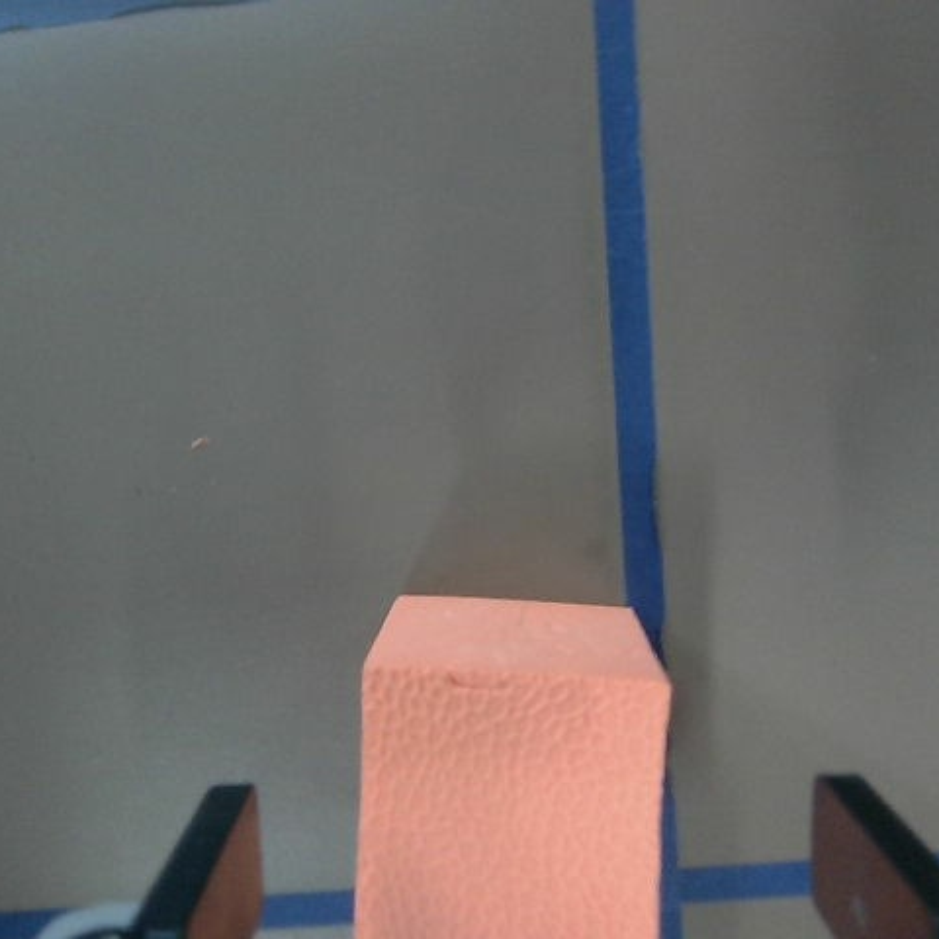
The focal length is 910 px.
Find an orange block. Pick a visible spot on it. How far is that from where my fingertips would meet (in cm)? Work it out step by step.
Where the fingertips would meet: at (529, 799), depth ~ 16.0 cm
Orange block: at (517, 715), depth ~ 16.8 cm
Ahead = object depth - fingertip depth = 16.8 - 16.0 = 0.8 cm
Right of the fingertips ~ -0.2 cm
Down from the fingertips ~ -1.3 cm
Distance = sqrt(ahead**2 + right**2 + down**2) = sqrt(0.8**2 + (-0.2)**2 + (-1.3)**2) = 1.5 cm
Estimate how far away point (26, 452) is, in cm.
22.9
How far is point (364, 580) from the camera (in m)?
0.230
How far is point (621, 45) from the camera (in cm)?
21.2
